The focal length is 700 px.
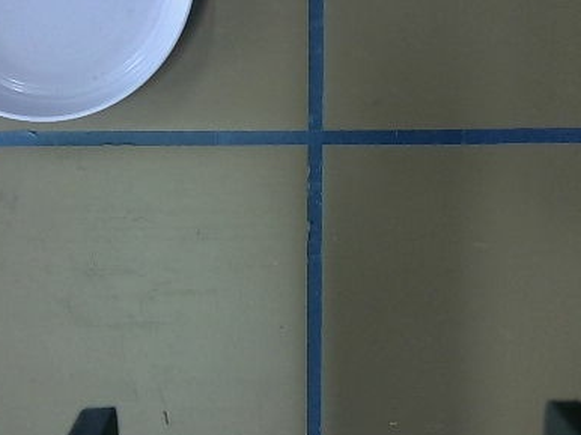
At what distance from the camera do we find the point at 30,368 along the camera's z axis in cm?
48.8

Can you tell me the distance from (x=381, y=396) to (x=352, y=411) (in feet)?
0.07

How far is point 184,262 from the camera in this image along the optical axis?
0.47m

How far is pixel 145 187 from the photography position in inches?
18.38

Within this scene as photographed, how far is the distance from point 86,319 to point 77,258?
0.142 ft

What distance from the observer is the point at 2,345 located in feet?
1.59

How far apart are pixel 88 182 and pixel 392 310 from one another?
0.22 m

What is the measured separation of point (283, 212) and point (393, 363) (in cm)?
12.8

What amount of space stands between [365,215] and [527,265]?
114 millimetres

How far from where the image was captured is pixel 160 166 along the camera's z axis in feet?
1.52

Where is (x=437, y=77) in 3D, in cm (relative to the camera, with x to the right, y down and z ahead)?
(9.6, -9.2, 45.3)

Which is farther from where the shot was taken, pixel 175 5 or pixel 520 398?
pixel 520 398

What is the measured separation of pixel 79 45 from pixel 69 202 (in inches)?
4.14

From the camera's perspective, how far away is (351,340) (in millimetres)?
482

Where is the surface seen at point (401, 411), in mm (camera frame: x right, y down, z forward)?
(76, 133, 490)

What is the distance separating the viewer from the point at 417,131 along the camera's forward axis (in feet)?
1.51

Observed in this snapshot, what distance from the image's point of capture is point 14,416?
49.3 centimetres

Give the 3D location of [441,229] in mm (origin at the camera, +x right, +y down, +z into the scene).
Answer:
(101, 8, 470)

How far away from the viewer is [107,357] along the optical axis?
1.594 ft

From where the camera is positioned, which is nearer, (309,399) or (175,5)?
(175,5)
